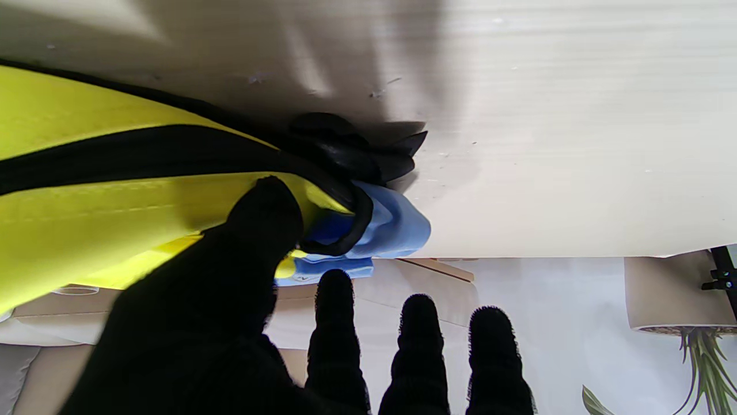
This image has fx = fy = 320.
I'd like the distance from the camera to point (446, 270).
0.635 metres

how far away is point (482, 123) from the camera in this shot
0.157 metres

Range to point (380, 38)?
0.108 metres

